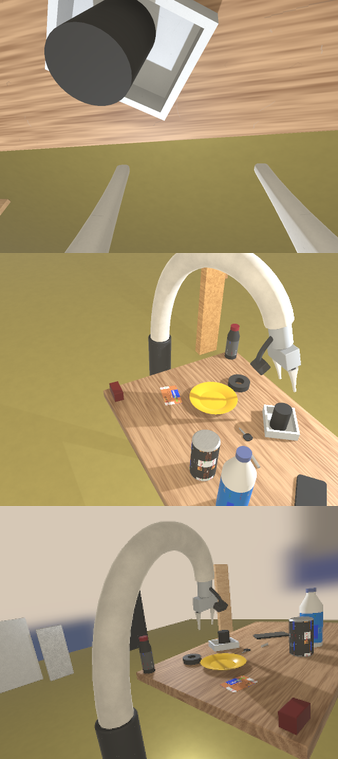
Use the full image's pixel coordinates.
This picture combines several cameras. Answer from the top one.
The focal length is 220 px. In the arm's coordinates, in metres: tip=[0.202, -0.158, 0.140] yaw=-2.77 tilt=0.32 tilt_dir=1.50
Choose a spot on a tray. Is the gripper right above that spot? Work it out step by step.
Tray: at (163, 52)
Going straight down, the gripper lands at: (199, 80)
Gap right in the picture ≈ -0.030 m
Gap up in the picture ≈ 0.025 m
Picture right, in the arm's axes = (cos(yaw), sin(yaw)) = (cos(-2.77), sin(-2.77)) = (-0.932, -0.363)
Picture up, in the arm's axes = (-sin(yaw), cos(yaw)) = (0.363, -0.932)
Move = gap right · picture right + gap up · picture up = -0.030 · (-0.932, -0.363) + 0.025 · (0.363, -0.932) = (0.037, -0.012) m
Goal = tip + move = (0.202, -0.158) + (0.037, -0.012) = (0.239, -0.170) m
Length of the move = √(0.037² + (-0.012)²) = 0.039 m
Lined up (within 0.02 m)? 0.039 ≥ 0.02, so no
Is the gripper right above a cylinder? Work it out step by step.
Cylinder: at (101, 50)
Going straight down, the gripper lands at: (199, 80)
Gap right in the picture ≈ -0.050 m
Gap up in the picture ≈ 0.051 m
Picture right, in the arm's axes = (cos(yaw), sin(yaw)) = (cos(-2.77), sin(-2.77)) = (-0.932, -0.363)
Picture up, in the arm's axes = (-sin(yaw), cos(yaw)) = (0.363, -0.932)
Move = gap right · picture right + gap up · picture up = -0.050 · (-0.932, -0.363) + 0.051 · (0.363, -0.932) = (0.065, -0.029) m
Goal = tip + move = (0.202, -0.158) + (0.065, -0.029) = (0.267, -0.187) m
Length of the move = √(0.065² + (-0.029)²) = 0.071 m
Lined up (within 0.02 m)? 0.071 ≥ 0.02, so no
